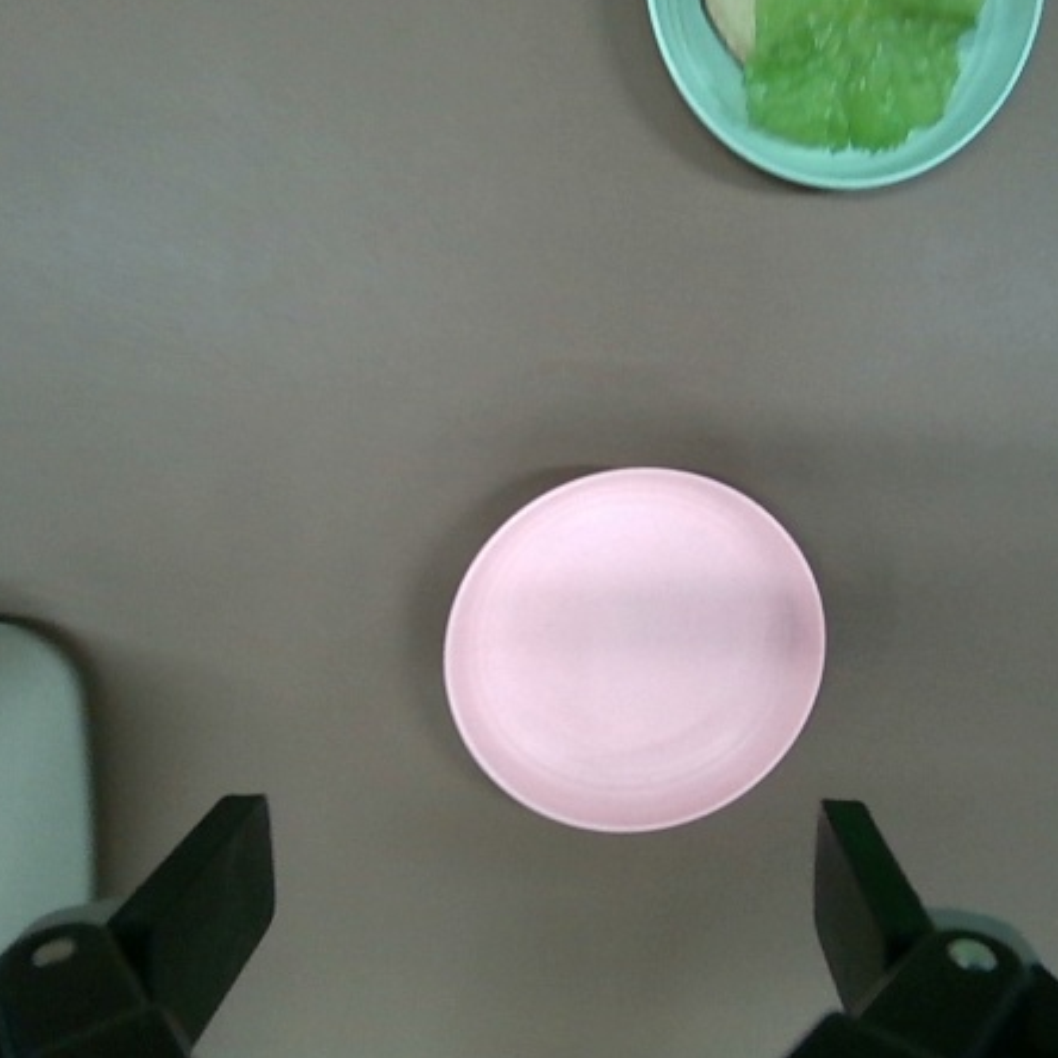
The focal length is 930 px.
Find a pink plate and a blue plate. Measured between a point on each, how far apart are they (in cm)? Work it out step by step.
Pink plate: at (637, 627), depth ≈ 48.9 cm
Blue plate: at (992, 55), depth ≈ 44.7 cm
Offset across the image ≈ 33.2 cm
Depth offset = 48.9 − 44.7 = 4.2 cm
Total distance = √(offset across the image² + depth offset²) = √(33.2² + 4.2²) = 33.5 cm
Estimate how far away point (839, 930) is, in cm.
13.5
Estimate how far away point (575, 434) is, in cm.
47.0
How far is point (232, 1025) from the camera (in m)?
0.50
